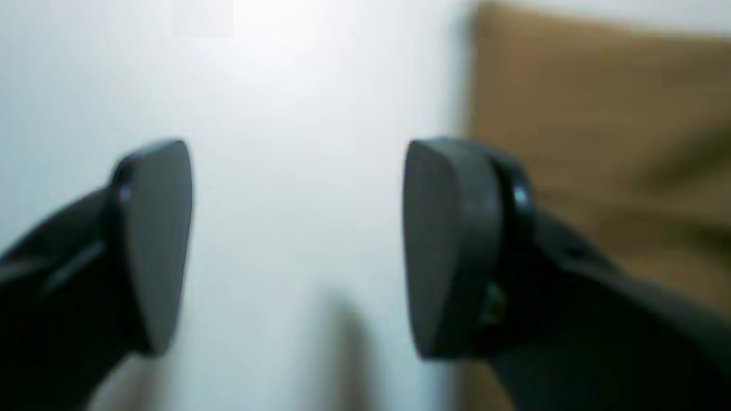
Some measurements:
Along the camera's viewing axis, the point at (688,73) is 20.8 cm out.
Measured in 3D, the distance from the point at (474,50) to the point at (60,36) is 13.9 cm.
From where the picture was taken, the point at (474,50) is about 19.1 cm away.
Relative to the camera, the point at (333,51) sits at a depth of 17.7 cm.
